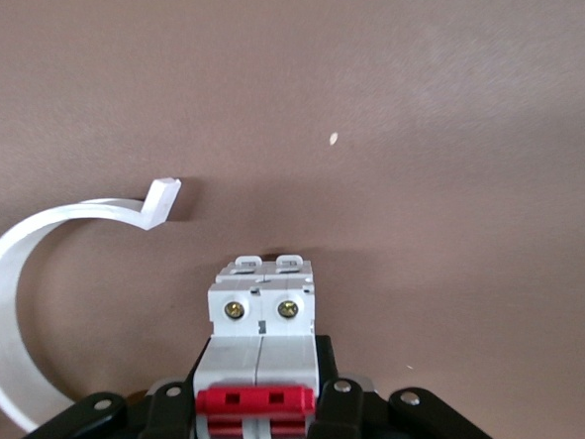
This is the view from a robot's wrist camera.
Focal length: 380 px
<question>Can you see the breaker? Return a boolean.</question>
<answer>True</answer>
